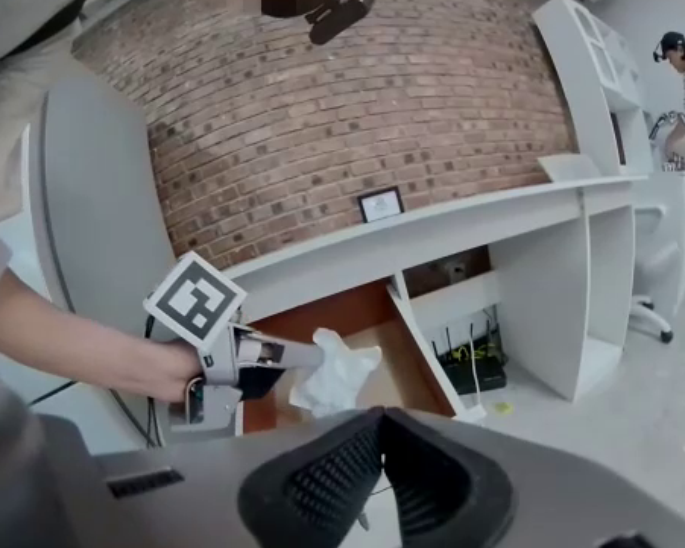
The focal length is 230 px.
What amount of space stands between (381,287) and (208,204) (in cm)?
78.6

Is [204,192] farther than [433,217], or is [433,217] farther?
[204,192]

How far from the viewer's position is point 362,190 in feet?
2.896

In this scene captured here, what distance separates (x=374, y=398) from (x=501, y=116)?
1332mm

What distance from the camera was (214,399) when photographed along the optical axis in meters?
0.204

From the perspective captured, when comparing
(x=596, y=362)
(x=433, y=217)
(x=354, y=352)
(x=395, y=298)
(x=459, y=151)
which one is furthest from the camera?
(x=459, y=151)

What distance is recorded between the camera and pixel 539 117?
0.858m

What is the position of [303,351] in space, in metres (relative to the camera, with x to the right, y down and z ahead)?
(-0.047, 0.088, 0.257)

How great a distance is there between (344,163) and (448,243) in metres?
0.641

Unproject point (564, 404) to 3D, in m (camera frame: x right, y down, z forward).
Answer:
(0.768, 0.460, 0.501)

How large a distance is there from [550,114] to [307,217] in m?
1.479

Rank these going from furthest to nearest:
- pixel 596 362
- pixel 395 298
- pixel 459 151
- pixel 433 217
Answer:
1. pixel 459 151
2. pixel 596 362
3. pixel 395 298
4. pixel 433 217

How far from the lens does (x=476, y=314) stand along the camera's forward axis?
891 mm

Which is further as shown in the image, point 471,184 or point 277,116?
point 471,184

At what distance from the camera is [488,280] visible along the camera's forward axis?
802 millimetres

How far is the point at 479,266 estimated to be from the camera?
0.914 metres

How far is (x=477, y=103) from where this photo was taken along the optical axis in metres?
0.840

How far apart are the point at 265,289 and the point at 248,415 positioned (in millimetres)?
193

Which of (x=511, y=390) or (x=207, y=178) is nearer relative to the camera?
(x=511, y=390)

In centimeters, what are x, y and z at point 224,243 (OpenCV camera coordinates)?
(-46.3, -12.1, 87.9)

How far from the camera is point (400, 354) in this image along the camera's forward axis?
415 mm

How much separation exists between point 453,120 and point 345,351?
1.082 metres

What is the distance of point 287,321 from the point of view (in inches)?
18.07
